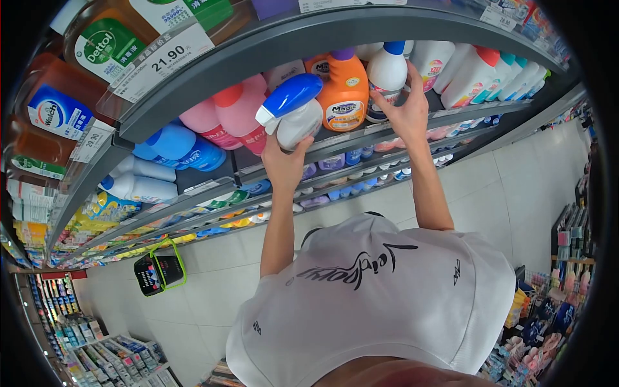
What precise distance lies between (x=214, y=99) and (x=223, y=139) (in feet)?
0.523

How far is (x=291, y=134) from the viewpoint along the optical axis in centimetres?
30.6

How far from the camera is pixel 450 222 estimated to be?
1.118ft

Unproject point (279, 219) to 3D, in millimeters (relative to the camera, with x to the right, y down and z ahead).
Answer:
(-45, 42, 391)

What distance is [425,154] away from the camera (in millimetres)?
297

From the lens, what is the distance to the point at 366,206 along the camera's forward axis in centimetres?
157.4

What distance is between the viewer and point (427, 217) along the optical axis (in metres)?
0.363

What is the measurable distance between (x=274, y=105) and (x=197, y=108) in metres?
0.158

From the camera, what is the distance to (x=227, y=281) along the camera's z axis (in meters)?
1.562

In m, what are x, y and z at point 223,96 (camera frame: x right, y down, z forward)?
(-0.112, -0.147, 0.242)

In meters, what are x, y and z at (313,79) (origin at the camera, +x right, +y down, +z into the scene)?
(0.014, -0.142, 0.207)

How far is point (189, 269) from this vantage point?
1.770 meters

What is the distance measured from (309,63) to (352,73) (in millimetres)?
153

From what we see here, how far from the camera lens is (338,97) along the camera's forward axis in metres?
0.319

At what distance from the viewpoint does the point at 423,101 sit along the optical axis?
0.253 meters
